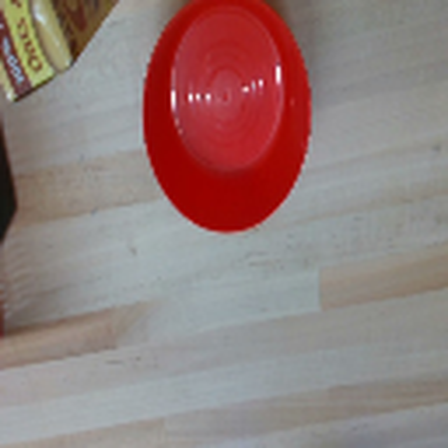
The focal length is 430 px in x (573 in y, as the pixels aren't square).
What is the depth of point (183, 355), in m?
0.43
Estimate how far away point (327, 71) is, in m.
0.35
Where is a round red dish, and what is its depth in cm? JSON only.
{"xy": [229, 106], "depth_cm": 35.3}
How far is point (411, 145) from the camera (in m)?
0.36
